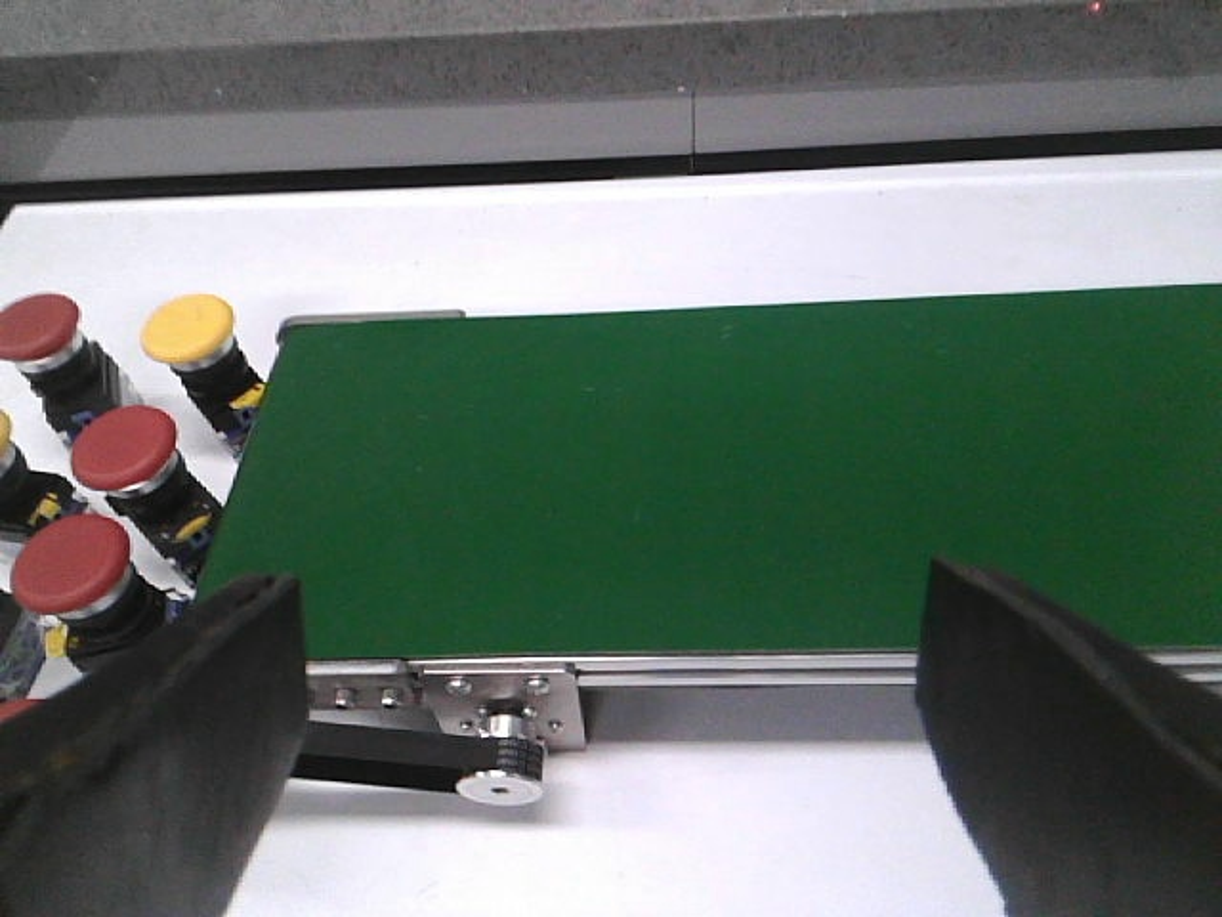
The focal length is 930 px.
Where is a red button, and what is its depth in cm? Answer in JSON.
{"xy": [73, 562], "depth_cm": 31.5}
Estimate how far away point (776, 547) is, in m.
0.306
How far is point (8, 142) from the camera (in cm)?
54.6
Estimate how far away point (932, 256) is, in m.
0.483
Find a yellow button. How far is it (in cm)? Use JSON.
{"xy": [188, 329], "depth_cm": 38.8}
